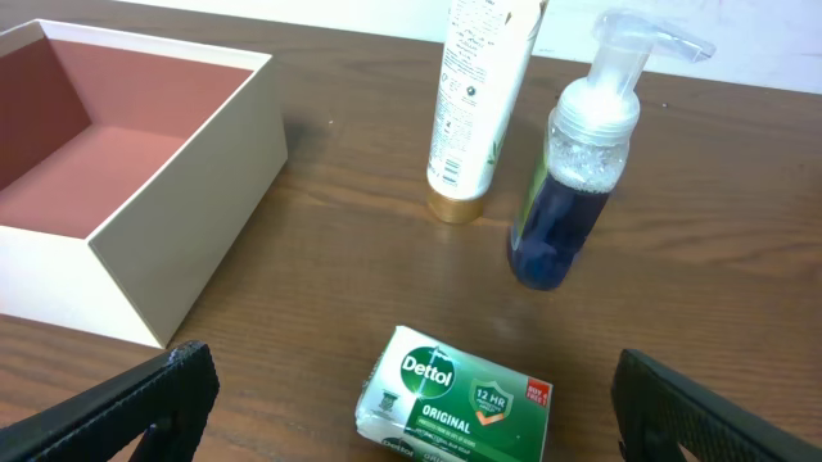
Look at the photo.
how much do i slide the jaws over and up or down so they're lined up on the white tube near (492, 25)
Reply in plain English.

You'd go 0.045m right and 0.078m up.

Advance the TCP 0.07m along its approach direction: would it remain short of the white tube near (492, 25)?

Yep.

